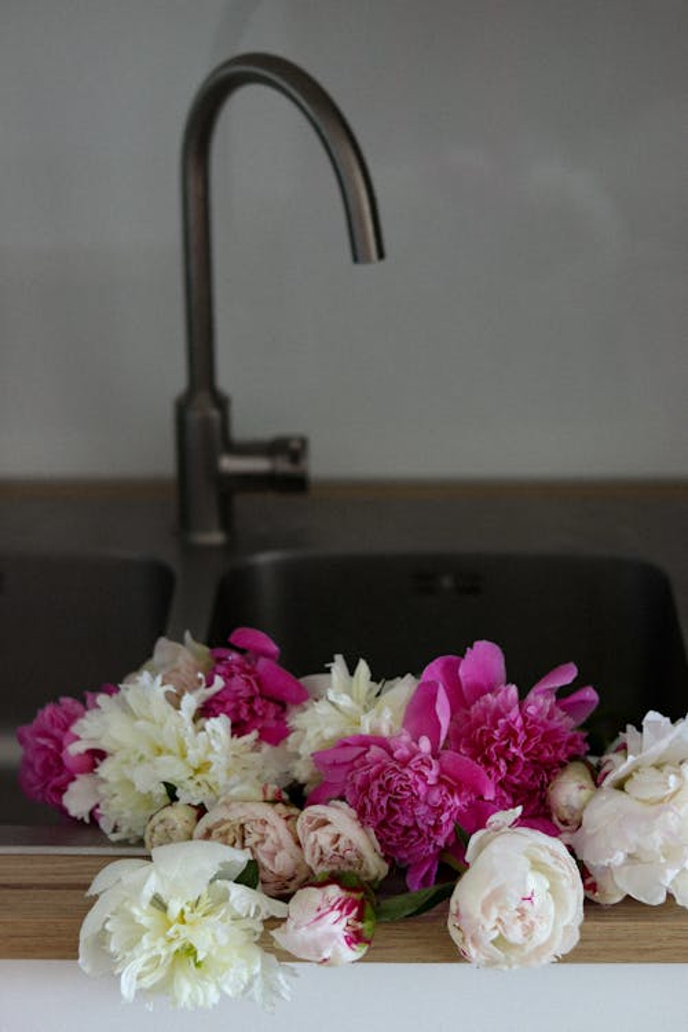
Looking at this photo, what's the depth of the peony flower at (183, 928) in m? Digits only.
=> 1.31
Who's closer to the camera, the spot at pixel (604, 169) or the peony bud at (516, 897)?
=> peony bud at (516, 897)
distance camera the faucet at (201, 392)
Give it in m. Digits only.
=> 1.85
Checking: how far is the faucet at (201, 392) from the metal pipe of faucet at (201, 186) in m? Digits only.
=> 0.16
Estimate depth: the spot at pixel (553, 430). Give it in m. Digits only.
=> 1.98
